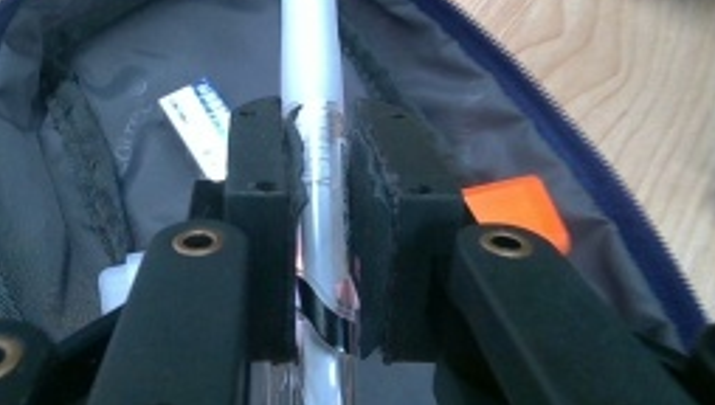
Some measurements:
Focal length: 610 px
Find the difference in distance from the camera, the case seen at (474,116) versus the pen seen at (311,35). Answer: Approximately 8.1cm
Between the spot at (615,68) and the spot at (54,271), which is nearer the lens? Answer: The spot at (54,271)
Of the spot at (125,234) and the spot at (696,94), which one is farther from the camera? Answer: The spot at (696,94)
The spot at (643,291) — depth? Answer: Approximately 17.0cm
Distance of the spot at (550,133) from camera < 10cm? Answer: No
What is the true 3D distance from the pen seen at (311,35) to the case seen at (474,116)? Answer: Approximately 9.3cm
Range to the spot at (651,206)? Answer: Approximately 21.7cm
